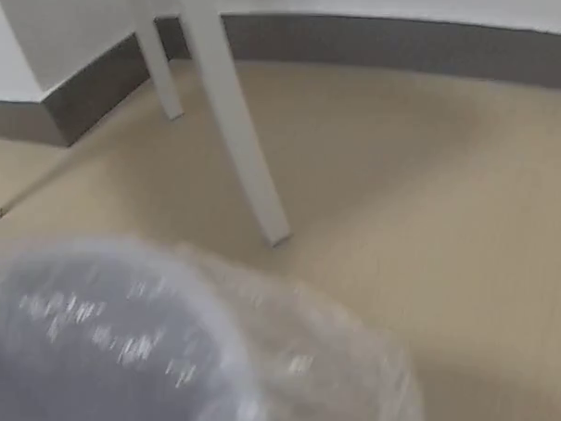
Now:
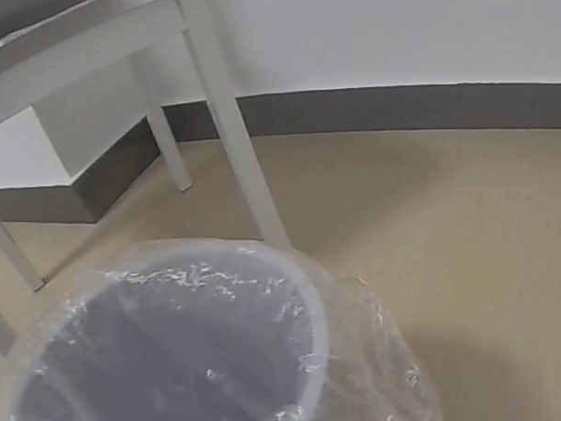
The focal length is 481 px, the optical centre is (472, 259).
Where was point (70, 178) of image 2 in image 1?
[40, 93]
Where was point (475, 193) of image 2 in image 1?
[528, 168]
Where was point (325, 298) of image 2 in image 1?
[279, 411]
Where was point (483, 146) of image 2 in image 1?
[542, 108]
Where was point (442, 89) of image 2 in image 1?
[500, 31]
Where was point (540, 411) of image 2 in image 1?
out of view
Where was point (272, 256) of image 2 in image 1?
[199, 292]
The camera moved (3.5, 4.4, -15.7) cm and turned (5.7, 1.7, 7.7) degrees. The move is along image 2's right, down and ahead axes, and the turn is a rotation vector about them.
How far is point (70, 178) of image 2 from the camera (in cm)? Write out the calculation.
Same point in image 1: (40, 93)
Lens distortion: too large to triangulate
Depth ≈ 71.2 cm
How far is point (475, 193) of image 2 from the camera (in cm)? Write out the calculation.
Same point in image 1: (528, 168)
Lens distortion: small
Corrected for the turn = (528, 168) rotated by (-5.7, -1.7, -7.7) degrees = (504, 211)
Parallax in x = 504 − 475 = 29 px
Pixels from centre = 504 − 472 = 32 px
Depth = (focal length × move right − pixels from centre × move ahead) / parallax = (481 × 3.5 − 32 × (-15.7)) / 29 = (1683.5 − (-502.4)) / 29 = 2185.9 / 29 = 75.4 cm
